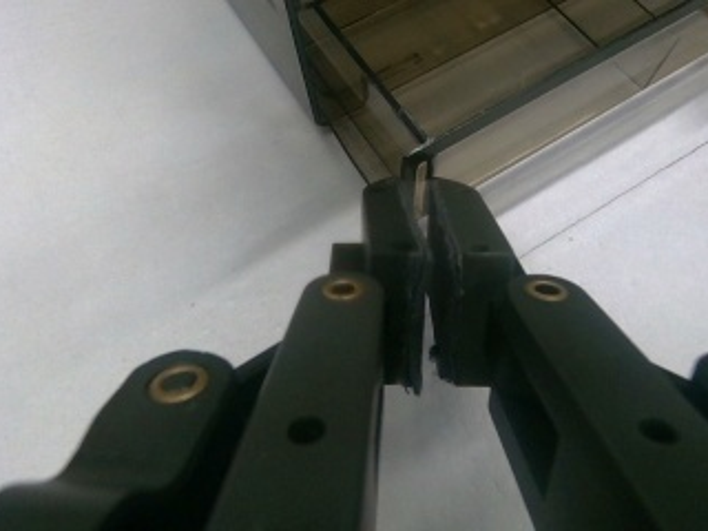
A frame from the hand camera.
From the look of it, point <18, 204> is 13.0 cm from the camera.
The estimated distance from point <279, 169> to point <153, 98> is 4.5 cm.
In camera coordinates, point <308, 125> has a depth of 13.4 cm.
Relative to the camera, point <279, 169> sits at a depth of 12.9 cm.
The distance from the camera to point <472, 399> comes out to 10.4 cm.
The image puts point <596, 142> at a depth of 12.5 cm.
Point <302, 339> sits 6.3 cm from the camera.
